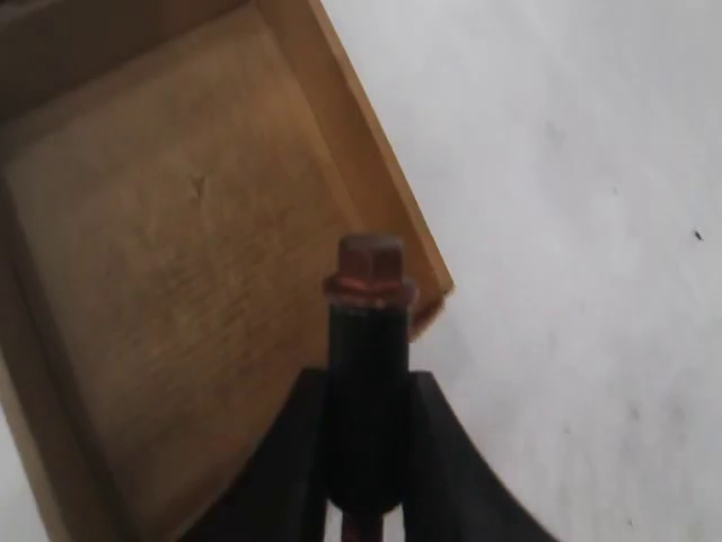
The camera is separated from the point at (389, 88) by two hundred fifty-nine millimetres.
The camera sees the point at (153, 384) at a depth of two hundred eight millimetres.
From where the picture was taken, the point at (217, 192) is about two hundred thirty-one millimetres away.
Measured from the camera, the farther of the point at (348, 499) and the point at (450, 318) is the point at (450, 318).
